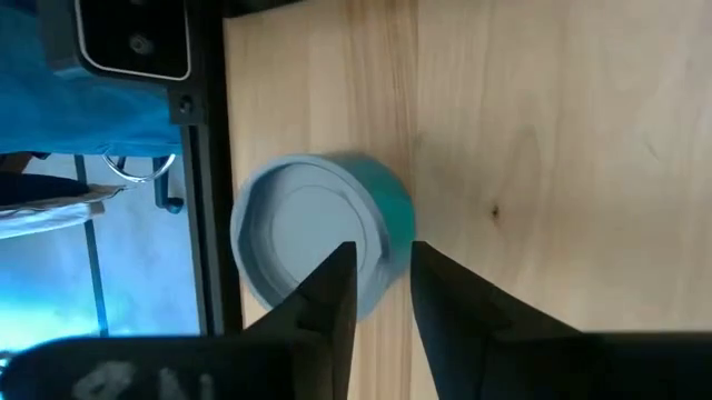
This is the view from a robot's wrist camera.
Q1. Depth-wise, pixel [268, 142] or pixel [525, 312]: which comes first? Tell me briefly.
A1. Pixel [525, 312].

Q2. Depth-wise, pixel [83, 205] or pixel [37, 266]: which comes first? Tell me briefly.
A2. Pixel [83, 205].

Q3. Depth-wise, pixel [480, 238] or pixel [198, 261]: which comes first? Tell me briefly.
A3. Pixel [480, 238].

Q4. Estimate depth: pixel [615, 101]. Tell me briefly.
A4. Looks like 108 mm.

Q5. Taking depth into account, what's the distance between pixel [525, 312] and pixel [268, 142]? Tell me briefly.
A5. ~138 mm

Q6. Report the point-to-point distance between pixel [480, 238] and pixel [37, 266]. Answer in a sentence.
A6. They're about 2387 mm apart.

